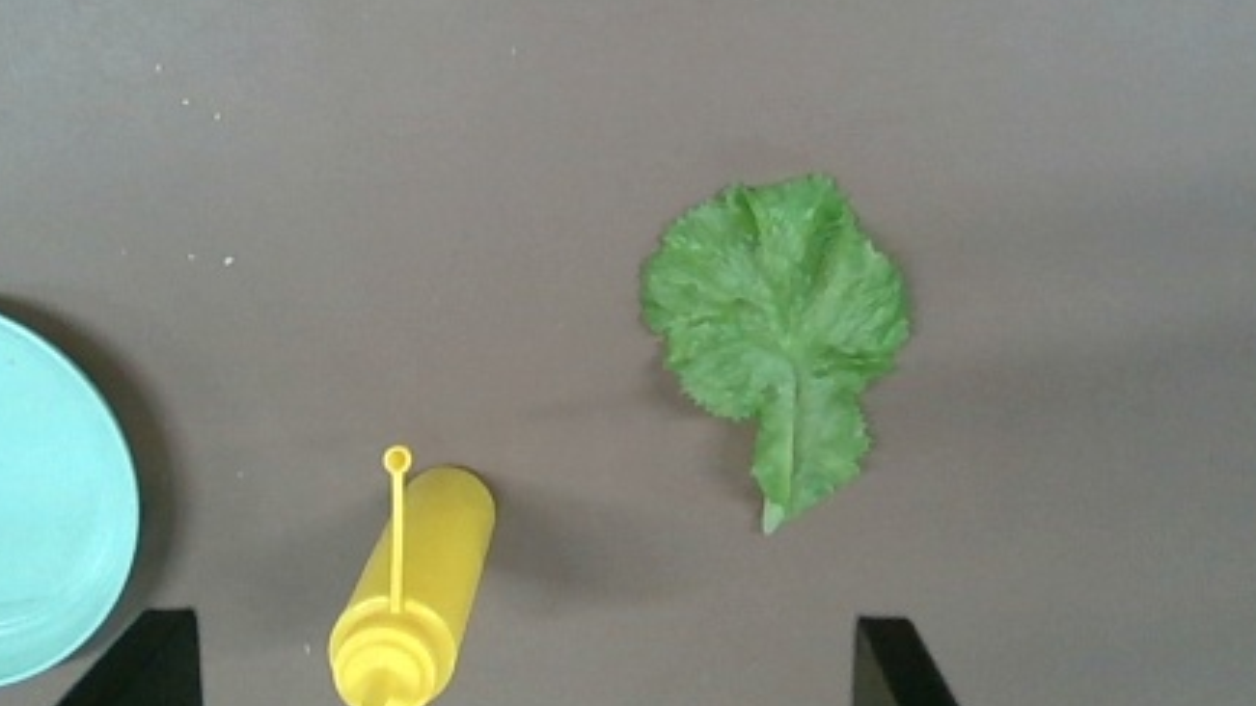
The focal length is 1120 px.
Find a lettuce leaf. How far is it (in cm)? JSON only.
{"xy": [774, 305], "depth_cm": 51.7}
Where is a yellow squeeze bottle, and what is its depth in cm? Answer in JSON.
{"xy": [395, 638], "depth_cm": 40.4}
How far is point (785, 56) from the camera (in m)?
0.515
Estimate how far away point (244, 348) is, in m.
0.542
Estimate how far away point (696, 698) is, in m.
0.566
